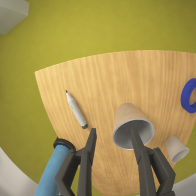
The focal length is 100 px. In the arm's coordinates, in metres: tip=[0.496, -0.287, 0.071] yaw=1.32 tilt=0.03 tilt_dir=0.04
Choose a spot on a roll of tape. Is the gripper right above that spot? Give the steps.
Roll of tape: pixel (188, 92)
Spot straight below the gripper: (111, 100)
Error right in the image ≈ 0.220 m
Error up in the image ≈ 0.029 m
Image right, in the arm's axes = (cos(yaw), sin(yaw)) = (cos(1.32), sin(1.32)) = (0.248, 0.969)
Image up, in the arm's axes = (-sin(yaw), cos(yaw)) = (-0.969, 0.248)
Move = error right × image right + error up × image up = 0.220 × (0.248, 0.969) + 0.029 × (-0.969, 0.248) = (0.026, 0.220) m
Goal = tip + move = (0.496, -0.287) + (0.026, 0.220) = (0.522, -0.067) m
Distance to move = √(0.026² + 0.220²) = 0.222 m
Lined up (within 0.02 m)? 0.222 ≥ 0.02, so no
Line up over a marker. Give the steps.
Marker: pixel (76, 111)
Spot straight below the gripper: (111, 100)
Error right in the image ≈ -0.093 m
Error up in the image ≈ -0.021 m
Image right, in the arm's axes = (cos(yaw), sin(yaw)) = (cos(1.32), sin(1.32)) = (0.248, 0.969)
Image up, in the arm's axes = (-sin(yaw), cos(yaw)) = (-0.969, 0.248)
Move = error right × image right + error up × image up = -0.093 × (0.248, 0.969) + (-0.021) × (-0.969, 0.248) = (-0.003, -0.095) m
Goal = tip + move = (0.496, -0.287) + (-0.003, -0.095) = (0.493, -0.382) m
Distance to move = √((-0.003)² + (-0.095)²) = 0.095 m
Already lined up (within 0.02 m)? 0.095 ≥ 0.02, so no
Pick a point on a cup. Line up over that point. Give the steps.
Cup: pixel (125, 129)
Spot straight below the gripper: (111, 100)
Error right in the image ≈ 0.033 m
Error up in the image ≈ -0.066 m
Image right, in the arm's axes = (cos(yaw), sin(yaw)) = (cos(1.32), sin(1.32)) = (0.248, 0.969)
Image up, in the arm's axes = (-sin(yaw), cos(yaw)) = (-0.969, 0.248)
Move = error right × image right + error up × image up = 0.033 × (0.248, 0.969) + (-0.066) × (-0.969, 0.248) = (0.072, 0.016) m
Goal = tip + move = (0.496, -0.287) + (0.072, 0.016) = (0.568, -0.271) m
Distance to move = √(0.072² + 0.016²) = 0.074 m
Already lined up (within 0.02 m)? 0.074 ≥ 0.02, so no
